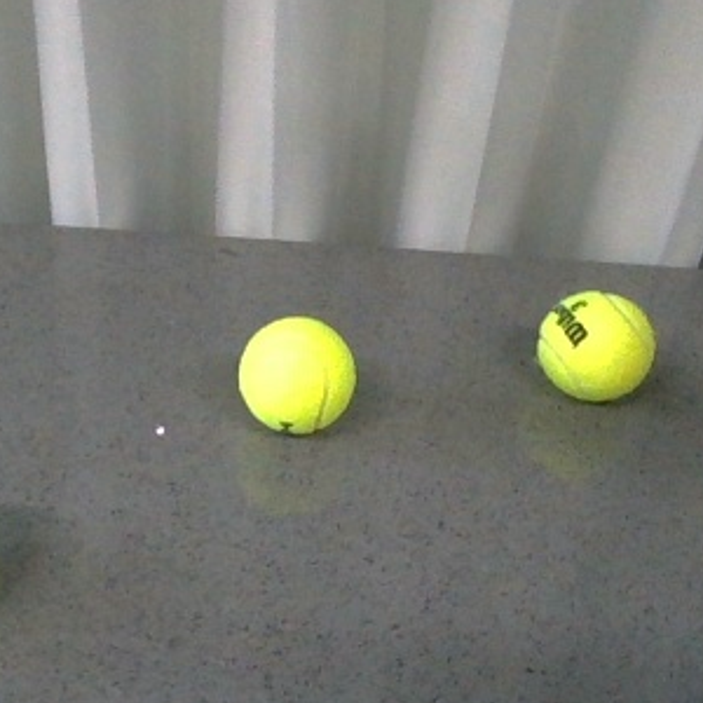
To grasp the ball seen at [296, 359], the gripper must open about 0.066 m.
